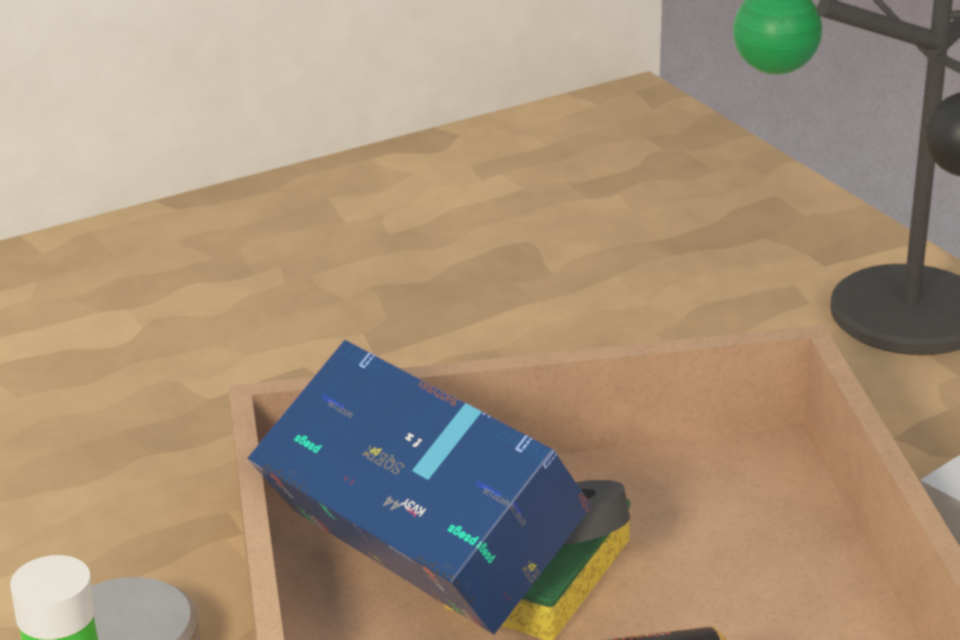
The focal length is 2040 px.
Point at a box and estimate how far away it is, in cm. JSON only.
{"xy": [422, 484], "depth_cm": 116.2}
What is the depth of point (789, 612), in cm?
122.8
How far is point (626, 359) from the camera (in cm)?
134.7
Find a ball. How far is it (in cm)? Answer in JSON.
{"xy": [777, 34], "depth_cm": 150.8}
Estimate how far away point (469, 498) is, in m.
1.143
